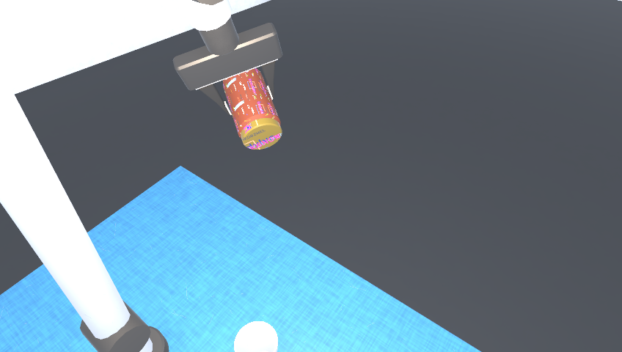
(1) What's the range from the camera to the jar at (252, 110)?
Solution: 58.3 cm
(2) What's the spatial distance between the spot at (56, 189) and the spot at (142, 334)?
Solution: 31.2 cm
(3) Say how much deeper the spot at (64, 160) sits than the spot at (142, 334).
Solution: 144.0 cm
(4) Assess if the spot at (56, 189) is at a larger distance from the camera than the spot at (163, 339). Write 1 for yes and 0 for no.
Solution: 0
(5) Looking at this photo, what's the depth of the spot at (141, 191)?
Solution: 186.0 cm
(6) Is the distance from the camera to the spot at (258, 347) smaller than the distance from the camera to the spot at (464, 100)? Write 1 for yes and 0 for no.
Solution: 1
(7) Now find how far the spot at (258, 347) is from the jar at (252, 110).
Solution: 43.2 cm
